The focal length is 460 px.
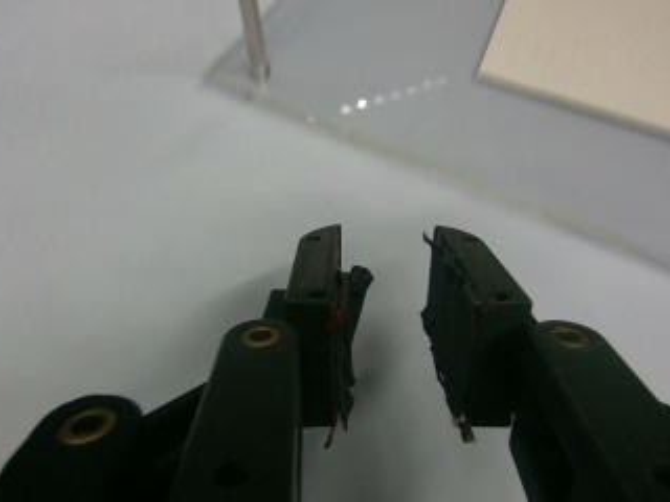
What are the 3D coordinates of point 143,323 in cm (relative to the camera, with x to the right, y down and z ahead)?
(-5.2, 2.0, 12.5)

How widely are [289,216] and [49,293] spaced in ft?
0.235

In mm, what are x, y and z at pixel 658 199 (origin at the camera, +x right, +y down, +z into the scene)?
(108, -17, 148)

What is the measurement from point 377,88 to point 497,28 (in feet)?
0.216

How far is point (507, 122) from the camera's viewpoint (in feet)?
0.539

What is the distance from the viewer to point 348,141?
158mm

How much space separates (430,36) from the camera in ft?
0.615

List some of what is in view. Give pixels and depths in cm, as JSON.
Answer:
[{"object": "card", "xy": [654, 72], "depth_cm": 17.9}]

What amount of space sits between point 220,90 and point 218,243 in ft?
0.218

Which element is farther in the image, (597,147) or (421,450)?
(597,147)

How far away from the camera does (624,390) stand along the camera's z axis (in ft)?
0.198

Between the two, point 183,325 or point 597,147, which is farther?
point 597,147

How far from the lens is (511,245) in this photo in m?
0.139

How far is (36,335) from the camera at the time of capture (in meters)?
0.123

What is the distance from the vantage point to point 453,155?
0.512 ft

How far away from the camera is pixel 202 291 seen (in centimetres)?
12.9

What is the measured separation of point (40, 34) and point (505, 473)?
22.5 cm

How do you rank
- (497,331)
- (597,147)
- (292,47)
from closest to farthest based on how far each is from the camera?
(497,331), (597,147), (292,47)
